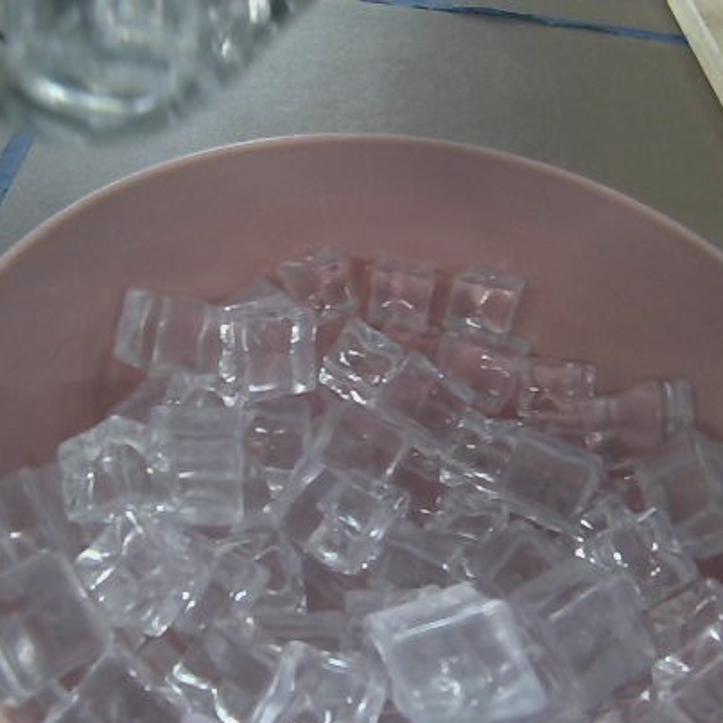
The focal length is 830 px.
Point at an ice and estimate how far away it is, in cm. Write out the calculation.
Position in the image: (27, 623)
Opposite edges: (0, 575), (60, 677)
Apparent size = √((60 - 0)² + (677 - 575)²) = 118 px
Physical size ≈ 2.2 cm
Distance from the camera = focal length × physical size / apparent size = 830 × 2.2 / 118 = 15.5 cm
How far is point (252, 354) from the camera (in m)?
0.23
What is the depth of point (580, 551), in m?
0.21
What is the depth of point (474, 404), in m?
0.23
